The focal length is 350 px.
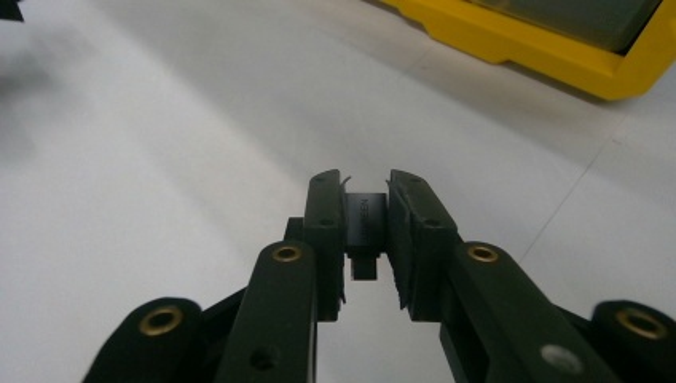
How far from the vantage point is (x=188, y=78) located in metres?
0.261

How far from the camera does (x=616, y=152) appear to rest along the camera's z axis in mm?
181

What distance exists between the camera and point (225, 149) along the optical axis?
0.221 meters

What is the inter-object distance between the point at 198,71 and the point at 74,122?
0.323 ft

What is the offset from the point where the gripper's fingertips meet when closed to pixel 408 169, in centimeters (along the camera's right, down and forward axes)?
(3.2, -1.9, 8.4)

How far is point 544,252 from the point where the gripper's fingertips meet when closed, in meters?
0.103

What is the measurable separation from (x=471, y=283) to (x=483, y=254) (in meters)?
0.012

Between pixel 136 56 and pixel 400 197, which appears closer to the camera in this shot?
pixel 400 197

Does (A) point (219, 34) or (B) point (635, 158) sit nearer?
(B) point (635, 158)

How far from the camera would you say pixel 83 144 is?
242 millimetres

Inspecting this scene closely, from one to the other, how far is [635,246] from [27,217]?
1.101 ft

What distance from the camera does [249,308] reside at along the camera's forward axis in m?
0.056

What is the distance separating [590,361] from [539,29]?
20.8cm

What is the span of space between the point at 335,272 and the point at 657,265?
0.533ft

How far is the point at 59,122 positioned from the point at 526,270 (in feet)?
1.063

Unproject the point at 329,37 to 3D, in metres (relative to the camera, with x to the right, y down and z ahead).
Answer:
(-0.006, -0.117, 0.262)

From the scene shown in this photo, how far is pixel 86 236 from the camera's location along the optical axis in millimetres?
202

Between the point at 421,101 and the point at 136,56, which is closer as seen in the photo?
the point at 421,101

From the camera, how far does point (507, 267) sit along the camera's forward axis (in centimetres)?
6.8

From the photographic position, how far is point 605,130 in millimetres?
188

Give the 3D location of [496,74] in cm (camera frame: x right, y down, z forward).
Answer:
(10.2, -7.5, 22.0)

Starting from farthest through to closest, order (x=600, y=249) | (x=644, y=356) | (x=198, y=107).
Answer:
1. (x=198, y=107)
2. (x=600, y=249)
3. (x=644, y=356)

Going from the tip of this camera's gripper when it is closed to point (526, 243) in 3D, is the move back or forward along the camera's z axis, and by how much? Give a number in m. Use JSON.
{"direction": "forward", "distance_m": 0.052}

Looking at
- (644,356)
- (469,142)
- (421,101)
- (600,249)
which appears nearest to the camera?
(644,356)

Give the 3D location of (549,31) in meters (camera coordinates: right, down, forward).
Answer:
(0.119, -0.090, 0.194)

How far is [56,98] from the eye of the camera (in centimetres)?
27.3

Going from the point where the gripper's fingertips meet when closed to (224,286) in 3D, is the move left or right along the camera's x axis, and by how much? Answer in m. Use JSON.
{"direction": "left", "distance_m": 0.066}
